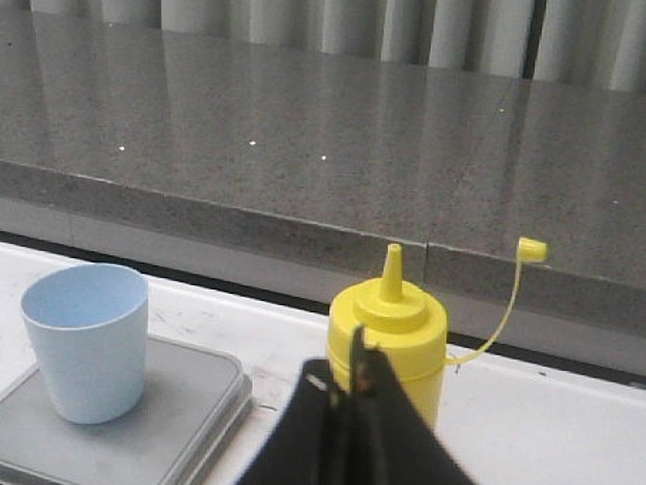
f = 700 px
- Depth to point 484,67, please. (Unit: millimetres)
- Around 1138 mm.
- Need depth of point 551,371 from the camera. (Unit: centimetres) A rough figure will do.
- 59 cm.
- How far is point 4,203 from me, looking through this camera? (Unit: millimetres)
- The depth is 725 mm.
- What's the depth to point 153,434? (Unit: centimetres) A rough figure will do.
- Approximately 45 cm.
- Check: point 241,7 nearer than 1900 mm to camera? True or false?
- True
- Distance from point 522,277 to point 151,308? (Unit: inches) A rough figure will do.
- I'd say 13 in.
